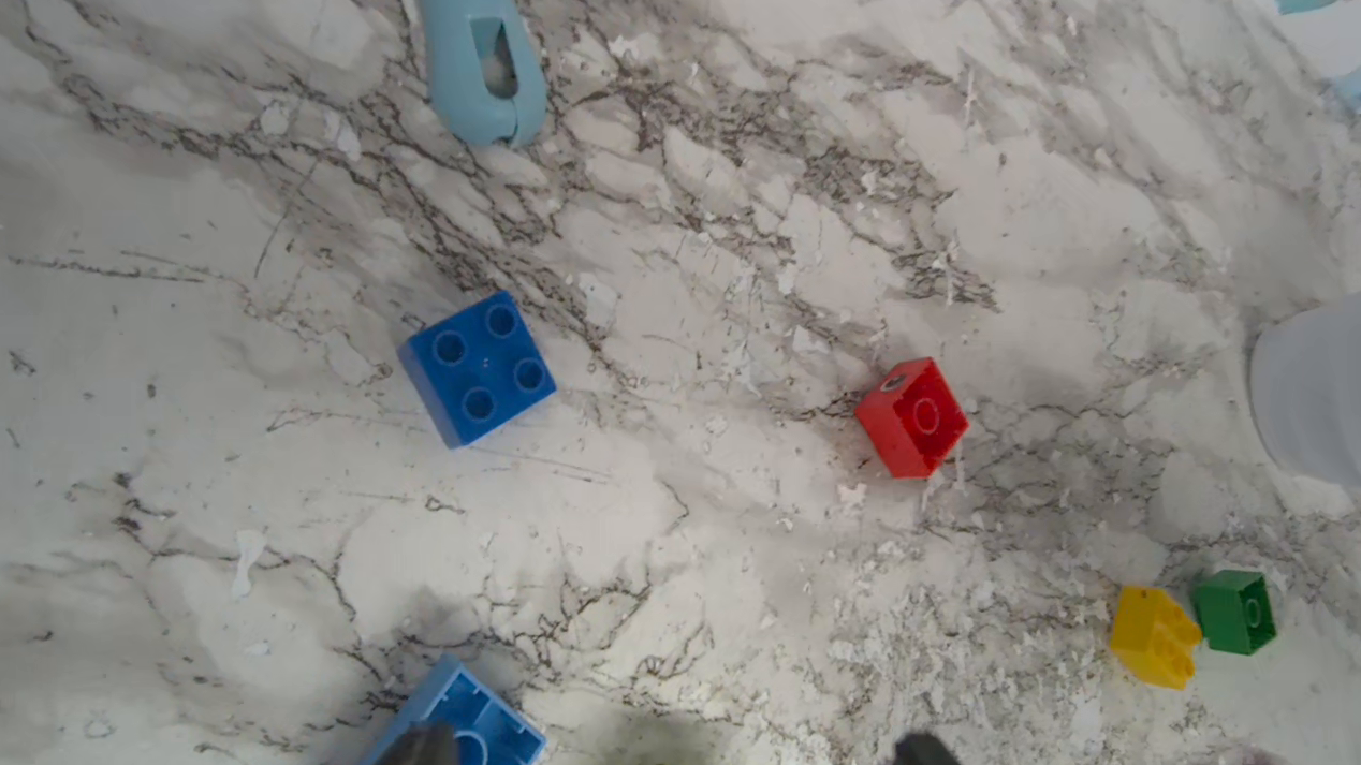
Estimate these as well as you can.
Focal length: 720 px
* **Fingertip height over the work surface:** 127 millimeters.
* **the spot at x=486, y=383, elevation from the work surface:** 20 millimeters.
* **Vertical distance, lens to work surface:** 218 millimeters.
